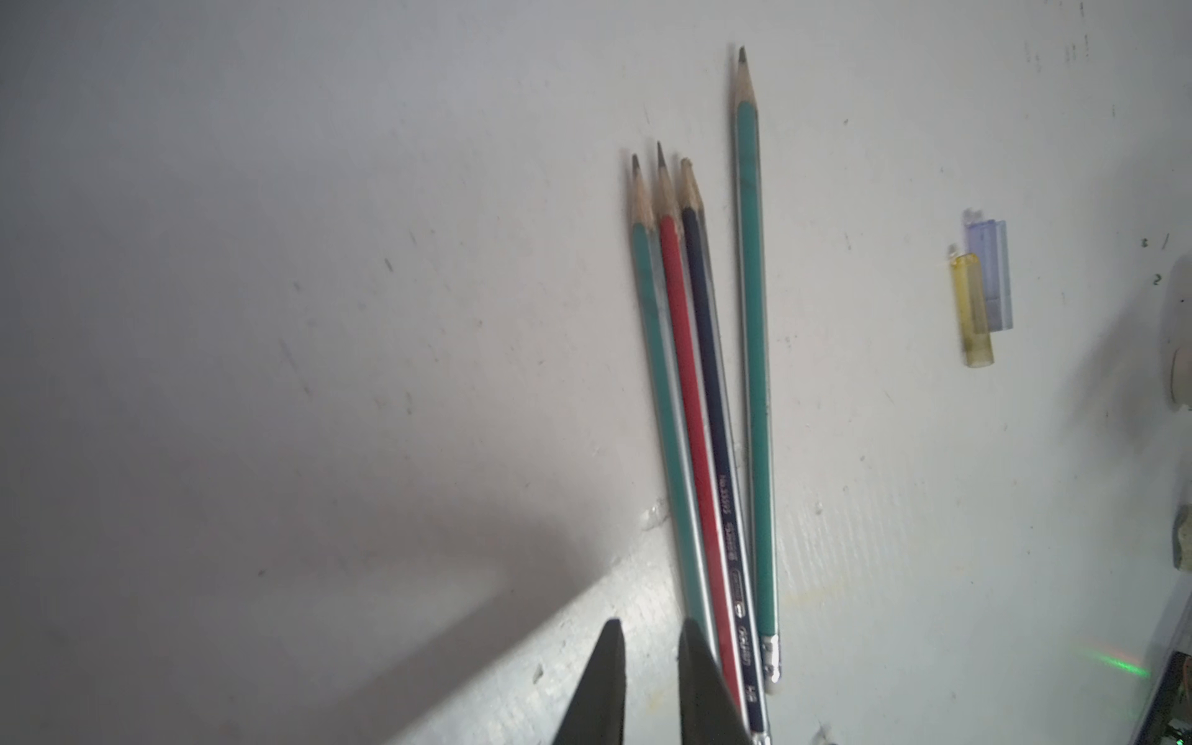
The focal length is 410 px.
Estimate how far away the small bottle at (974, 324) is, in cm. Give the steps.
True size ≈ 5.1 cm
Edge pixels: (964, 254), (980, 367)
Size in pixels = √((980 - 964)² + (367 - 254)²) = 114 px
Distance = focal length · true size / size in pixels = 410 · 5.1 / 114 = 18.3 cm
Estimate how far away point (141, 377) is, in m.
0.072
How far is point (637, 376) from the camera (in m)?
0.118
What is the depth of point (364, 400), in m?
0.087
